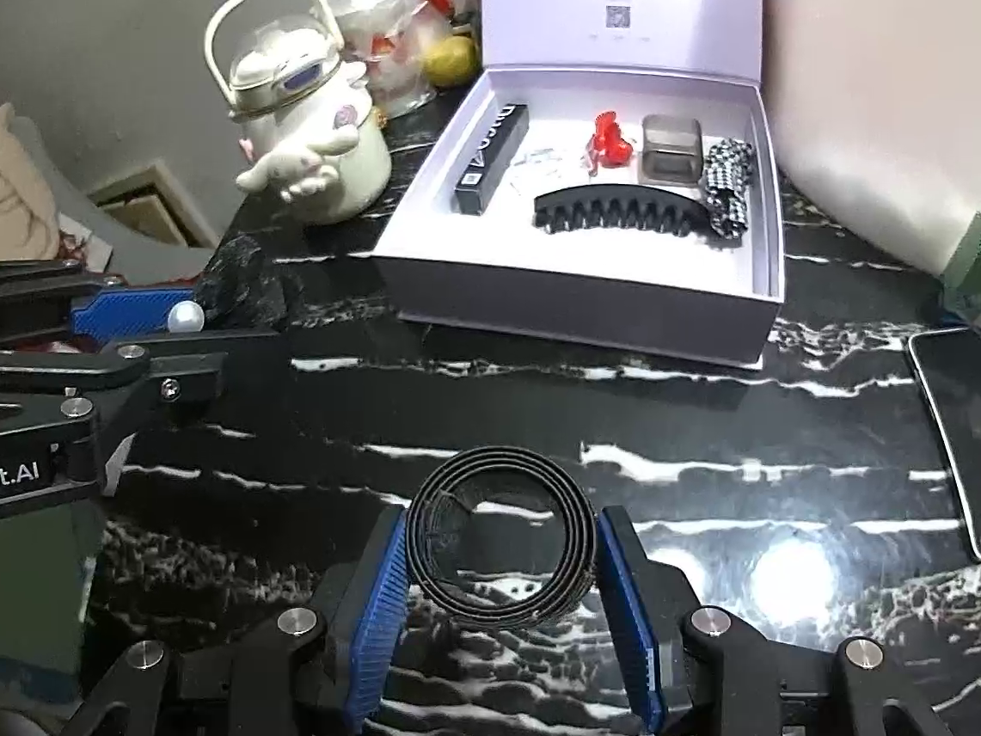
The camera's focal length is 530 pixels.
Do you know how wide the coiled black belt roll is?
4.1 cm
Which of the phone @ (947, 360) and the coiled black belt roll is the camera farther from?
The phone
